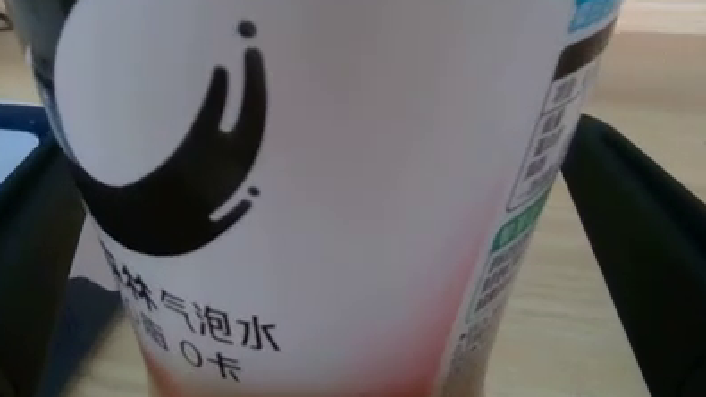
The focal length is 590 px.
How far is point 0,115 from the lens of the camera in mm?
181

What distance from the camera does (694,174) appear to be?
28.1 centimetres

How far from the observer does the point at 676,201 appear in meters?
0.10

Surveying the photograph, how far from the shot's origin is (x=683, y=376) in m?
0.09

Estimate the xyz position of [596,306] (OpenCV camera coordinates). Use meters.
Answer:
(0.082, 0.036, 0.212)

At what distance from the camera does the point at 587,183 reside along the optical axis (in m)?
0.12

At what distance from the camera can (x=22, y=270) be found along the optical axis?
79 mm

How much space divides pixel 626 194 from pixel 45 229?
9.5 cm

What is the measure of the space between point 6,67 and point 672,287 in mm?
434

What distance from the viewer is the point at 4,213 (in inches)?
3.32

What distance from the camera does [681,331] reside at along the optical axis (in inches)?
3.54

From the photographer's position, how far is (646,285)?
3.86 inches

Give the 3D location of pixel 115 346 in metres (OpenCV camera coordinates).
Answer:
(-0.077, 0.048, 0.186)

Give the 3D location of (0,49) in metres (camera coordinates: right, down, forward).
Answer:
(-0.274, -0.116, 0.421)

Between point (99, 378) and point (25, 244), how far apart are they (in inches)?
4.39
